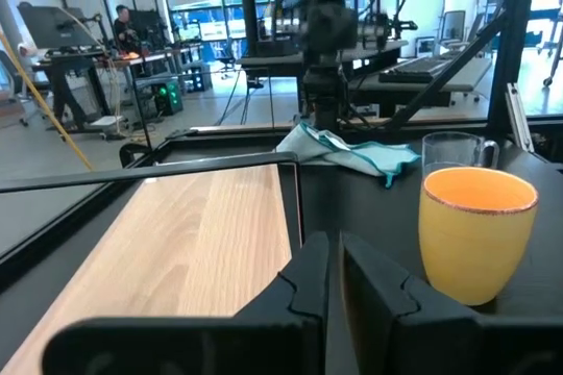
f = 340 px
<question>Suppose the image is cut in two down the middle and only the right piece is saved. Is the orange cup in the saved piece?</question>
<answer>yes</answer>
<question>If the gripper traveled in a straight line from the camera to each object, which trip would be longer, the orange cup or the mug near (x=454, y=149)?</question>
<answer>the mug</answer>
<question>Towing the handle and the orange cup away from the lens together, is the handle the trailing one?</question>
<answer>no</answer>
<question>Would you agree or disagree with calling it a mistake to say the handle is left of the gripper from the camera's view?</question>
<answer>agree</answer>
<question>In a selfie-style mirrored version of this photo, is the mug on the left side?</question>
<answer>yes</answer>
